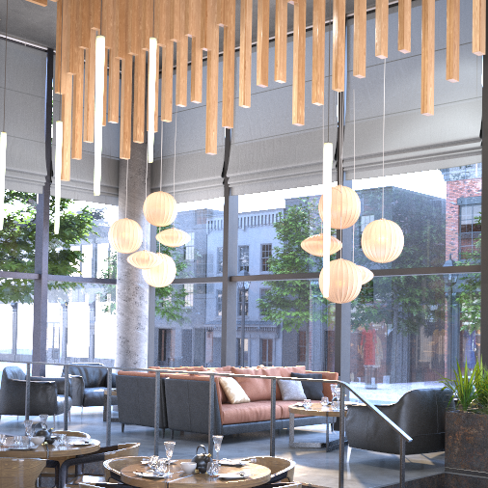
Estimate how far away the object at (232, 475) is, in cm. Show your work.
Edges: (217, 478), (249, 474)
True size: about 22.1 cm
Apparent size = sqrt((249 - 217)^2 + (478 - 474)^2) = 32 px
Focal length: about 860 px
Depth = focal length * true size / apparent size = 860 * 22.1 / 32 = 593.9 cm
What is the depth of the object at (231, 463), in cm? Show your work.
Edges: (214, 462), (253, 463)
True size: about 29.4 cm
Apparent size = sqrt((253 - 214)^2 + (463 - 462)^2) = 39 px
Depth = focal length * true size / apparent size = 860 * 29.4 / 39 = 648.3 cm
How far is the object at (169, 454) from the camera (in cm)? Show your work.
Edges: (174, 440), (169, 471)
True size: about 22.6 cm
Apparent size = sqrt((174 - 169)^2 + (471 - 440)^2) = 31 px
Depth = focal length * true size / apparent size = 860 * 22.6 / 31 = 627.0 cm
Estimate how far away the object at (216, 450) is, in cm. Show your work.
Edges: (217, 434), (217, 463)
True size: about 21.8 cm
Apparent size = 463 - 434 = 29 px
Depth = focal length * true size / apparent size = 860 * 21.8 / 29 = 646.5 cm
